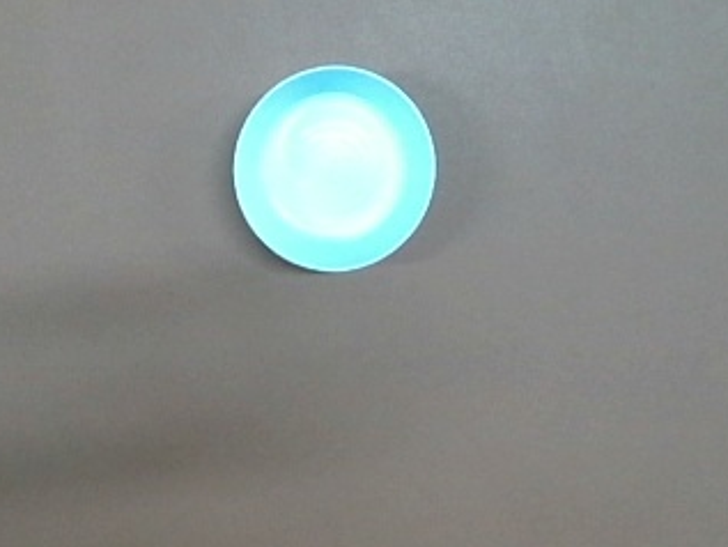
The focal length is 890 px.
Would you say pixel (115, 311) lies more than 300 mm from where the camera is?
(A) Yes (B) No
A
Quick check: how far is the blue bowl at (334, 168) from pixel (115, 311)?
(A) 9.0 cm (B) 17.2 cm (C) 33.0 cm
B
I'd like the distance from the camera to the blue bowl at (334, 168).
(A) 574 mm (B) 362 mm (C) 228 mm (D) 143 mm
A
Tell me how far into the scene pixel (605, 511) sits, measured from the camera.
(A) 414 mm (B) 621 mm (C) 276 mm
B
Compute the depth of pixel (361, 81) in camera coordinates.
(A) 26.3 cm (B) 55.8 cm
B
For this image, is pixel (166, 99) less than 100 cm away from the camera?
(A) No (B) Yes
B
